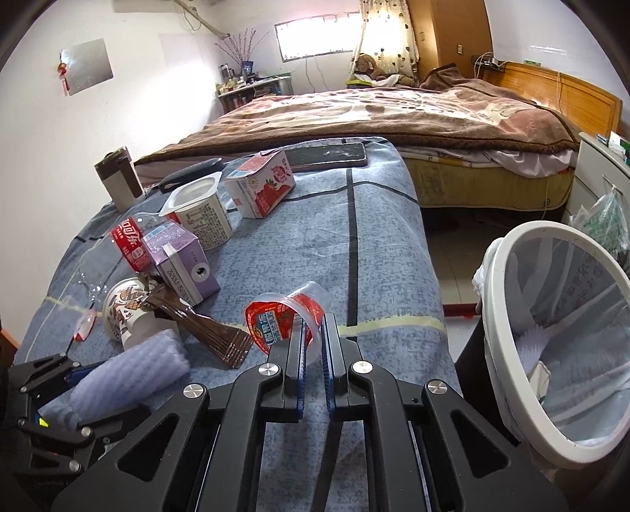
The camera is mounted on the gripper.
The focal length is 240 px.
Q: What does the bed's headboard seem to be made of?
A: The headboard seems to be made of wood.
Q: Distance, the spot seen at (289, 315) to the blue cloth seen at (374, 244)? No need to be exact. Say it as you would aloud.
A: Ten centimetres
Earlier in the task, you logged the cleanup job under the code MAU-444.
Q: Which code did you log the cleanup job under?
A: MAU-444
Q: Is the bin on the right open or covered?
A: Open
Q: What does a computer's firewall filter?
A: Network traffic
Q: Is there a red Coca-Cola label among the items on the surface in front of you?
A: Yes, there is
